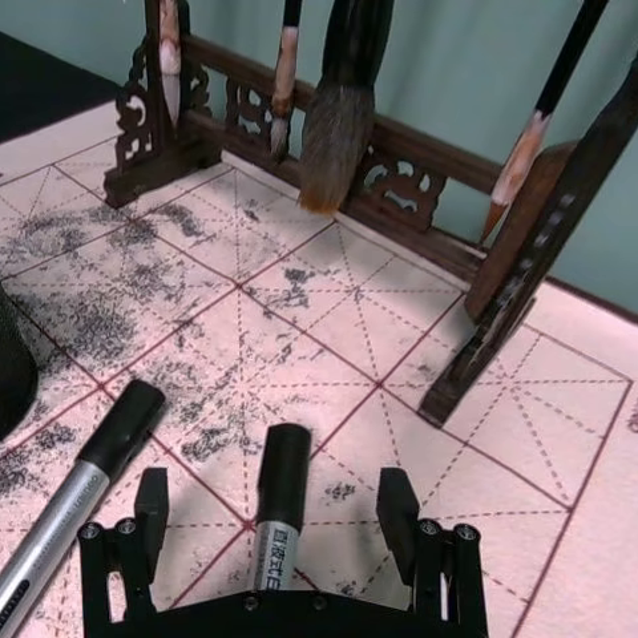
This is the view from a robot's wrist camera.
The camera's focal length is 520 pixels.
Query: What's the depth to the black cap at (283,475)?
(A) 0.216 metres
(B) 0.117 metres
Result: A
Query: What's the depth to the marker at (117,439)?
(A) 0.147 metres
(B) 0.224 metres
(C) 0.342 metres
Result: B
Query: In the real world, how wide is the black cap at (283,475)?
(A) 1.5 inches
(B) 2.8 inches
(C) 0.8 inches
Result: C
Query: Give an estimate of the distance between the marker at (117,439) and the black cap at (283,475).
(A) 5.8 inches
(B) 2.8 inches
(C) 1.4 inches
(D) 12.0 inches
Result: B
